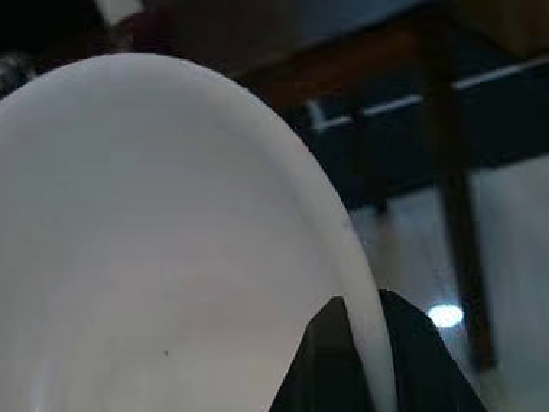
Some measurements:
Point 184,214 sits 13.4 centimeters from the camera.
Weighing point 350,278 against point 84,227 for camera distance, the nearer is point 350,278.
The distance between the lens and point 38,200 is 14.2 centimeters.
